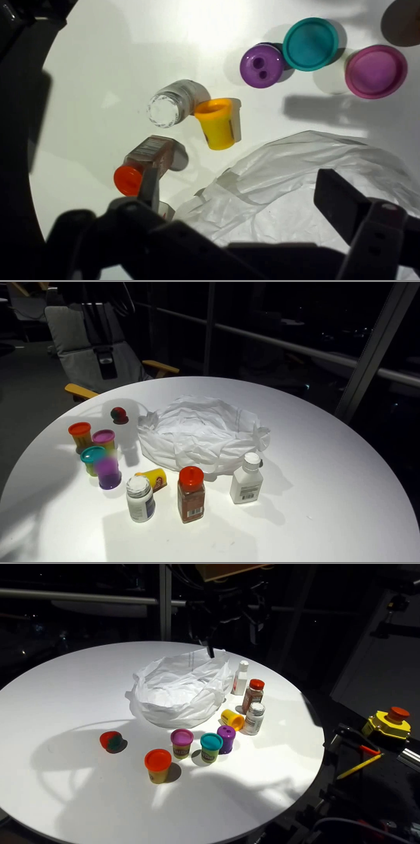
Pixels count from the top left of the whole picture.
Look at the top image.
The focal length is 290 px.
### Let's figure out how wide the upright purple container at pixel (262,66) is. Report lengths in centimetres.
4.6 cm

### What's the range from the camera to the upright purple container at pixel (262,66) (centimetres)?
31.0 cm

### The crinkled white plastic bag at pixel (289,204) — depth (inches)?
16.2 in

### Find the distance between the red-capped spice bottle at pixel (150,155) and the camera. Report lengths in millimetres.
372 mm

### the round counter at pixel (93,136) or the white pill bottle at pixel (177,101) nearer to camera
The white pill bottle

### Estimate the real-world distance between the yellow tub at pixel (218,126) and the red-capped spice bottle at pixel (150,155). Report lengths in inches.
3.7 in

